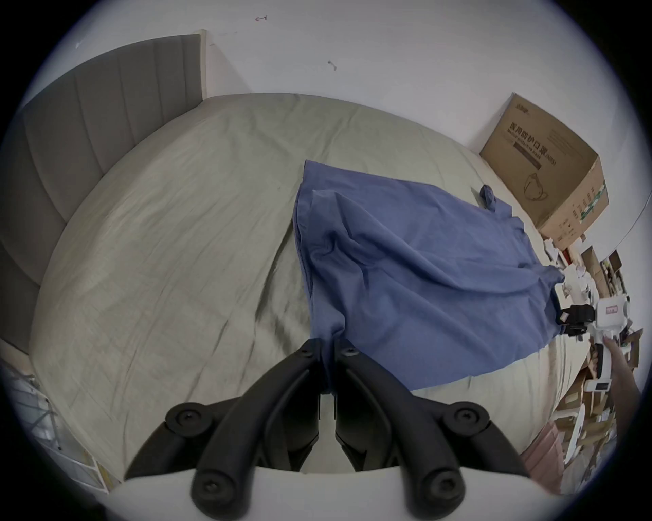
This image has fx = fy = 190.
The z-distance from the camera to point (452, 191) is 14.1 inches.
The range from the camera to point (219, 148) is 11.7 inches.
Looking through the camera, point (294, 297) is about 6.8 inches away.
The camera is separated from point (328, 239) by 7.7 inches.
